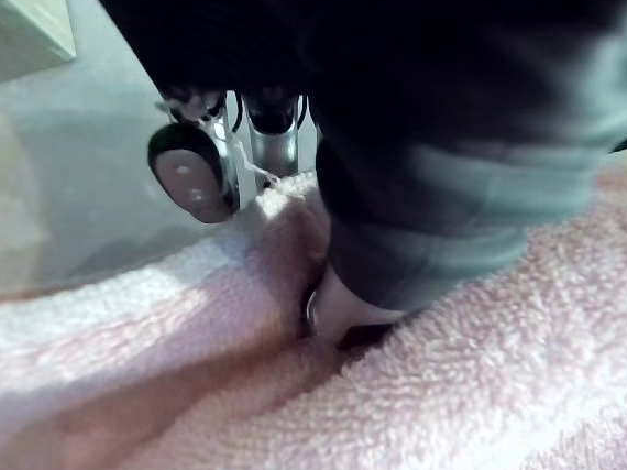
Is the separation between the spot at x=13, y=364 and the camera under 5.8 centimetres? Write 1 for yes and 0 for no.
0

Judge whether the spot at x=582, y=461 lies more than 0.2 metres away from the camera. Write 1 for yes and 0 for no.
0

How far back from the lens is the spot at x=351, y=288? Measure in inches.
Roughly 2.7 inches from the viewpoint.

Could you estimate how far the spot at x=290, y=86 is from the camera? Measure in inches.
Somewhere near 2.9 inches.

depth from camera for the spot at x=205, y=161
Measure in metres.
It's roughly 0.090 metres from the lens.

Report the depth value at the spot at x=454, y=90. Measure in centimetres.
Estimated at 4.3 centimetres.

